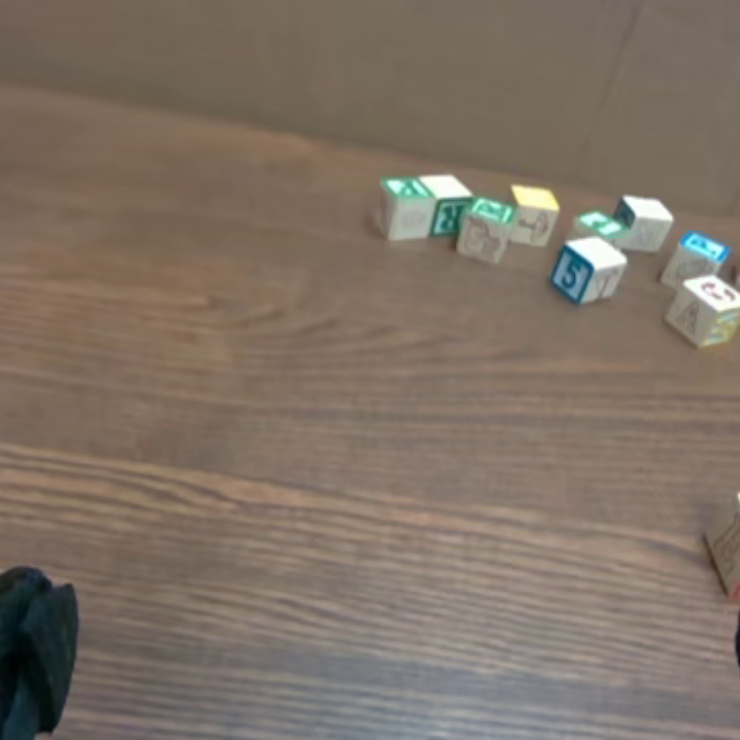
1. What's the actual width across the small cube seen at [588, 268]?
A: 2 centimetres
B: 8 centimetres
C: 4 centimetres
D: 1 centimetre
C
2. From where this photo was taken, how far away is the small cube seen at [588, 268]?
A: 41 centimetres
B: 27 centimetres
A
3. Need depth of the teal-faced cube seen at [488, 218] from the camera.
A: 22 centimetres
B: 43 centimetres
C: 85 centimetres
B
